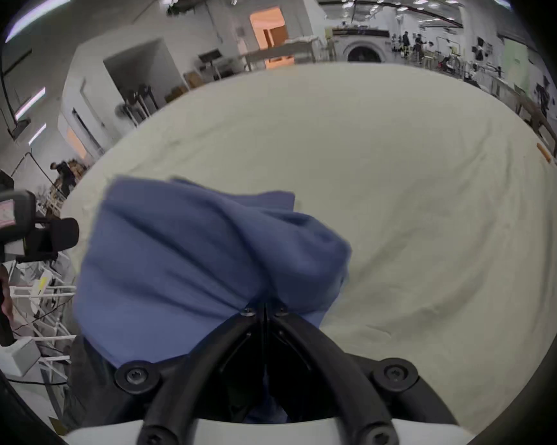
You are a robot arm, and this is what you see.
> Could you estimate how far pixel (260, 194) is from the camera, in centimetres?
I'd estimate 15.5 cm.
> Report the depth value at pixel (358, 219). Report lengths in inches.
It's about 4.7 in away.
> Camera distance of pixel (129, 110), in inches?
The depth is 101.6 in.
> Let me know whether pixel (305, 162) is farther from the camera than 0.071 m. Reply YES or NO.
YES.
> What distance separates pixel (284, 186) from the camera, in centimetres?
Its depth is about 15.2 cm.
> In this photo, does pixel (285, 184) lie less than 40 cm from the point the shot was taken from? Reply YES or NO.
YES.
